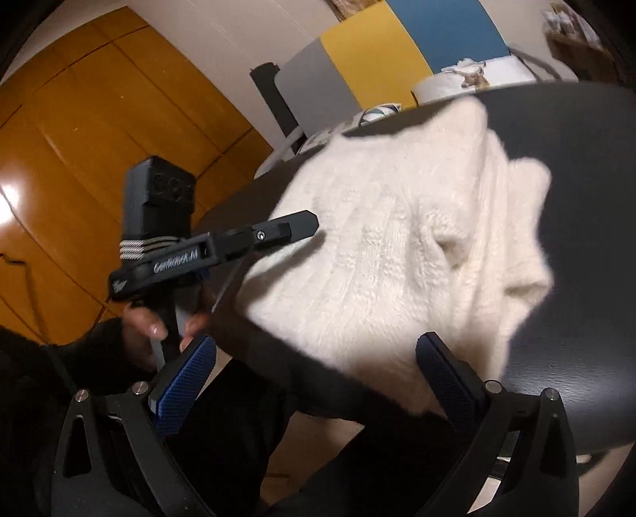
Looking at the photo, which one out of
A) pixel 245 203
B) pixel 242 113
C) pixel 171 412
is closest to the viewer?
pixel 171 412

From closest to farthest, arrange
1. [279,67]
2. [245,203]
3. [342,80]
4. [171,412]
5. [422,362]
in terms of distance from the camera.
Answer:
[171,412] < [422,362] < [245,203] < [342,80] < [279,67]

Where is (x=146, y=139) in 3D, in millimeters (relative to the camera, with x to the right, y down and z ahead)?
(-954, -723, 1020)

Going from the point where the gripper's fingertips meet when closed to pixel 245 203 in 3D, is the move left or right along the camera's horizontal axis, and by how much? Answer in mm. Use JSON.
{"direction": "left", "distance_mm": 191}

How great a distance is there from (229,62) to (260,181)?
3.973ft

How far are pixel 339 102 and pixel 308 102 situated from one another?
17.2 centimetres

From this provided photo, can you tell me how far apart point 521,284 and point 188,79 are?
1.93 metres

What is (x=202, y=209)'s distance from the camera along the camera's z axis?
1332 mm

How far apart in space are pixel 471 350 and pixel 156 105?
1.72 meters

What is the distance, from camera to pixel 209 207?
4.483 ft

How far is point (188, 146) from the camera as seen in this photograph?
123.6cm

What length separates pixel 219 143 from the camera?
139.5cm

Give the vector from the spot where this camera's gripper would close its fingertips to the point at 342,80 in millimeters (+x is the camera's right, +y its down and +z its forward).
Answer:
(124, -858, 723)

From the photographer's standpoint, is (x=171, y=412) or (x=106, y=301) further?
(x=106, y=301)

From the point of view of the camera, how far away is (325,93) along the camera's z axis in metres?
0.93

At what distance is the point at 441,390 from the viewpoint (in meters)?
0.07

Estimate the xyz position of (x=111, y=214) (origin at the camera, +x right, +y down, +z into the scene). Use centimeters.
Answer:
(-104.1, -27.0, 92.7)

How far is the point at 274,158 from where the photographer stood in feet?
3.55

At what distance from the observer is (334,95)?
3.030 feet

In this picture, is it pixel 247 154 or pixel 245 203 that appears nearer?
pixel 245 203

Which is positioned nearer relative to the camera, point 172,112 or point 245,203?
point 245,203

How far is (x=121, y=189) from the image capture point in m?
0.95

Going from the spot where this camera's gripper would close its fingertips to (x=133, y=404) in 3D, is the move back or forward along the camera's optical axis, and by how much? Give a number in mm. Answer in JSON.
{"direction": "back", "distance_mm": 78}

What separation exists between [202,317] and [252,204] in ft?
1.54

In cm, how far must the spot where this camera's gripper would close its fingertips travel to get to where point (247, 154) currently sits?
171.1

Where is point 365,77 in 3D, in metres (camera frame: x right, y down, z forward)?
(0.220, -0.795, 0.792)

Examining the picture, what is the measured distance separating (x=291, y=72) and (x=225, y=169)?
2.493ft
